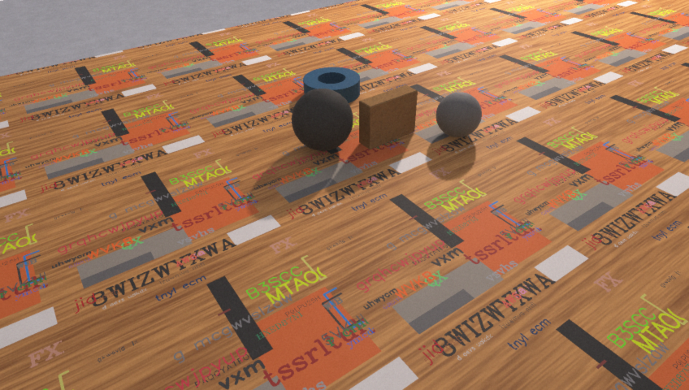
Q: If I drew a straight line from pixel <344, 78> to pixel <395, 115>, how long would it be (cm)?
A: 12.6 centimeters
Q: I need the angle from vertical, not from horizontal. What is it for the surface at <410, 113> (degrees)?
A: 0 degrees
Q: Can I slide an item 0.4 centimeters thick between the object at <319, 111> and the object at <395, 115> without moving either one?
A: Yep
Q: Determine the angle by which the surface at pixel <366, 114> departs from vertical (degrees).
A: 0 degrees
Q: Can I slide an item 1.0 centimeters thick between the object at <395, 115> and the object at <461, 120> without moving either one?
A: Yep
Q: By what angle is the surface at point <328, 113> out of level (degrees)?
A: 52 degrees
